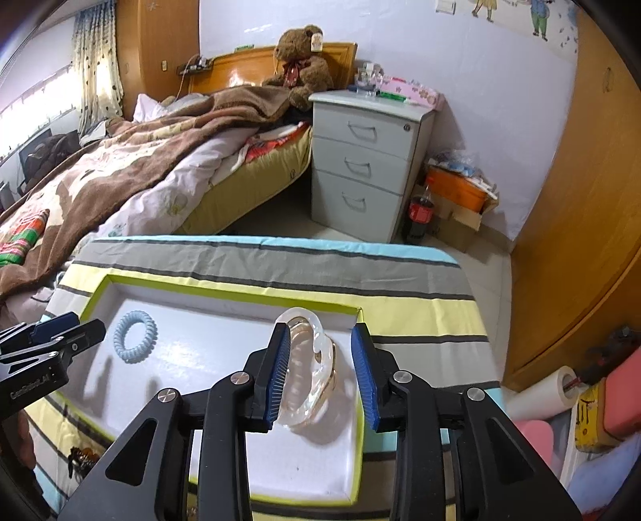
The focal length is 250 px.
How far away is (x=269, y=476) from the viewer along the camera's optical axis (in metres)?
0.126

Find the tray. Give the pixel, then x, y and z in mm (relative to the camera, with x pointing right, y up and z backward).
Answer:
(220, 340), at (-86, -62, -198)

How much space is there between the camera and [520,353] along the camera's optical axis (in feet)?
1.876

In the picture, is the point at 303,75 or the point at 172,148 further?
the point at 303,75

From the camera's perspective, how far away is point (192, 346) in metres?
0.192

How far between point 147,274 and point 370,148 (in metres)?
0.767

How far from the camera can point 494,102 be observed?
693mm

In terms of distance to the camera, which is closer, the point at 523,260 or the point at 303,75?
the point at 303,75

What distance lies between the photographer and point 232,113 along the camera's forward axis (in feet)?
2.388

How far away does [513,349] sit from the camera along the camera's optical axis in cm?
63.9

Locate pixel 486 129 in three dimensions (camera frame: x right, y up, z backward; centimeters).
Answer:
(76.8, 64.1, -80.1)

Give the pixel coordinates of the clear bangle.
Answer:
[310,374]

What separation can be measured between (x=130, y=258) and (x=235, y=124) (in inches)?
25.09

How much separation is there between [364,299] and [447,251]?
3.159 feet

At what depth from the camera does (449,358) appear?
194 millimetres

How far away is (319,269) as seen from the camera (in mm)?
261

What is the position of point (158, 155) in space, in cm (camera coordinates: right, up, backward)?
(-55.8, 39.8, -66.2)

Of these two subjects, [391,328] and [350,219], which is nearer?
[391,328]

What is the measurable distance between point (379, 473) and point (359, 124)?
870 millimetres
